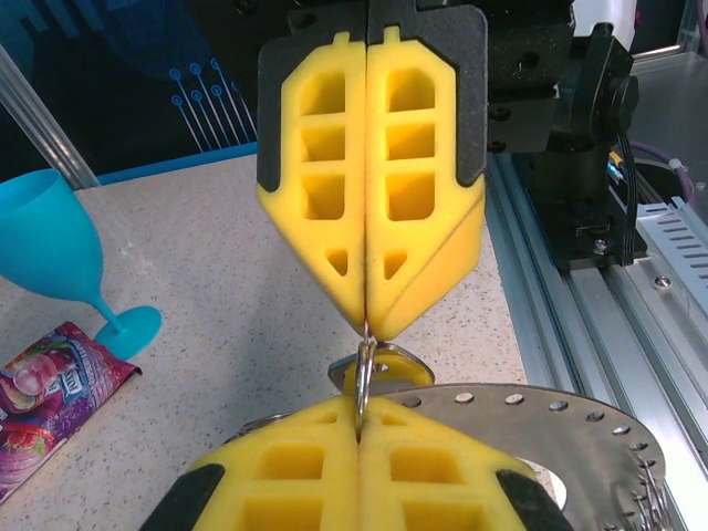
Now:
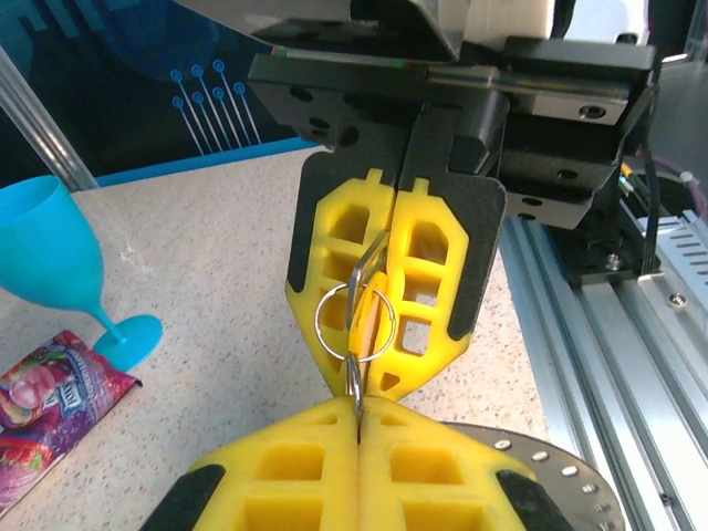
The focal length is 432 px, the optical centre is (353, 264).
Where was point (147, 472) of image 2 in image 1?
[146, 455]
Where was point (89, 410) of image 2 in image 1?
[89, 397]
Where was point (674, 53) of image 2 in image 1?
[667, 45]
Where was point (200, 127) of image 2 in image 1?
[199, 125]
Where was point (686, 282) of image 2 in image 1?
[672, 265]
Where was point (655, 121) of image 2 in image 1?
[646, 110]
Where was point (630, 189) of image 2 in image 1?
[619, 177]
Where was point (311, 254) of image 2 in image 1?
moved
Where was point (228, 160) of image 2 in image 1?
[227, 157]
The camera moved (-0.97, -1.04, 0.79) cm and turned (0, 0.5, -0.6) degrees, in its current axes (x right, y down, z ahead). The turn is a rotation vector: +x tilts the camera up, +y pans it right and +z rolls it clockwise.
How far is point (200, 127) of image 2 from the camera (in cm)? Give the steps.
Same point in image 1: (199, 125)
Lens distortion: small
Corrected for the turn = (199, 125) rotated by (0, -0.5, 0.6) degrees = (196, 123)
Shift in x = 196 - 200 = -4 px, too small to triangulate
Depth ~ 73.0 cm
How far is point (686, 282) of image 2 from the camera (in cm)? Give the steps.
Same point in image 1: (672, 265)
Lens distortion: small
Corrected for the turn = (672, 265) rotated by (0, -0.5, 0.6) degrees = (666, 268)
Shift in x = 666 - 686 = -20 px
Pixels from centre = 666 - 353 = 313 px
Depth = (focal length * move right - pixels from centre * move ahead) / shift = (432 * (-0.97) - 313 * 0.79) / (-20) = (-419.04 - 247.27) / (-20) = -666.31 / (-20) = 33.3 cm
